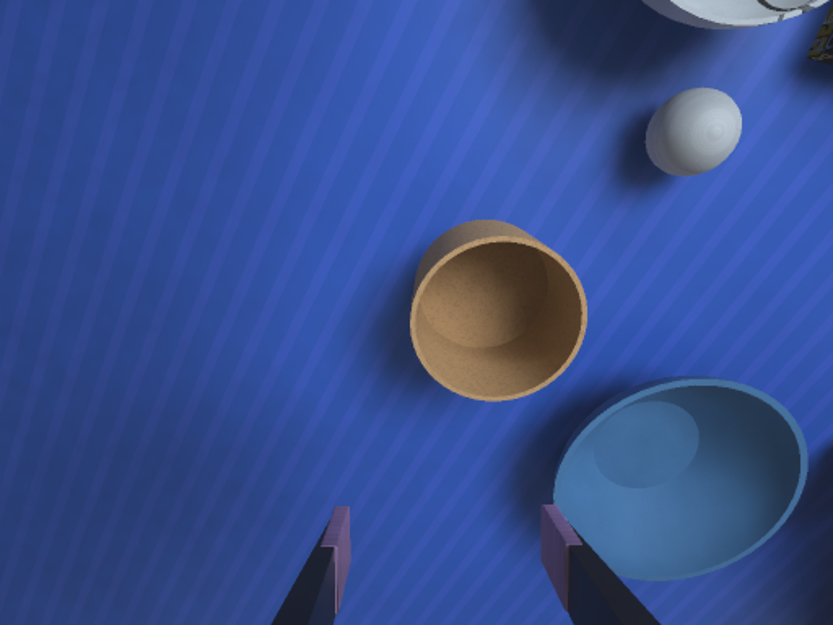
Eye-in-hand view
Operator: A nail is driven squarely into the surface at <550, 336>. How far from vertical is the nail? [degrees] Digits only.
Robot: 89
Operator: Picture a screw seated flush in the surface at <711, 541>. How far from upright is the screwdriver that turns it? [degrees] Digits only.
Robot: 59
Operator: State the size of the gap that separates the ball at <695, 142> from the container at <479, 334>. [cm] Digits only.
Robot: 7.1
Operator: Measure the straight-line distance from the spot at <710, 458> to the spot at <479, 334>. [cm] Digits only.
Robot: 18.9
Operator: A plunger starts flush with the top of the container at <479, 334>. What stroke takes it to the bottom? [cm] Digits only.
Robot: 6.1
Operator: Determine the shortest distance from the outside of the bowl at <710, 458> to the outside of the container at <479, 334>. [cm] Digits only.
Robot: 4.7
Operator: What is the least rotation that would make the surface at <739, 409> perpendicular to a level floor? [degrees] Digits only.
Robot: 41
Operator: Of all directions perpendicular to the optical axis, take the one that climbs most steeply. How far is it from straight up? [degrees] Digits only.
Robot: 70
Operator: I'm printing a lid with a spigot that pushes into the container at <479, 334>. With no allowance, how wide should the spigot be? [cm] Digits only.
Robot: 8.4
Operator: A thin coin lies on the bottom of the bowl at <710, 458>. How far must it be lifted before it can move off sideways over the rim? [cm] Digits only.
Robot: 4.3
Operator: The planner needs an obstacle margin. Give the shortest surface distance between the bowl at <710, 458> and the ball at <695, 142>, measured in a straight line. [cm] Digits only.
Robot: 11.2
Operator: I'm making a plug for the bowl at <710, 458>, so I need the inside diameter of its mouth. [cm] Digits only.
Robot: 14.6
